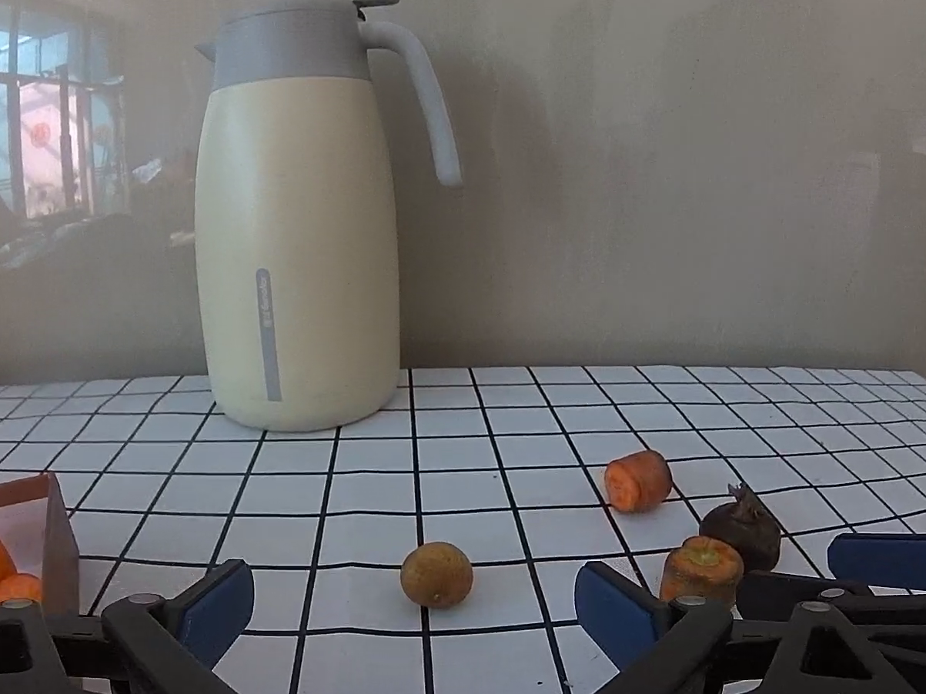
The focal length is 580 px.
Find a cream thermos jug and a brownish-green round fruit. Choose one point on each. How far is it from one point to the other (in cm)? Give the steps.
Cream thermos jug: at (293, 212), depth ≈ 30.2 cm
Brownish-green round fruit: at (435, 577), depth ≈ 21.1 cm
Difference across the image ≈ 19.2 cm
Depth difference = 30.2 − 21.1 = 9.1 cm
Total distance = √(difference across the image² + depth difference²) = √(19.2² + 9.1²) = 21.2 cm
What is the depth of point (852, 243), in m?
0.437
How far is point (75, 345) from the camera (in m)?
0.470
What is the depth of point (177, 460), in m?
0.327
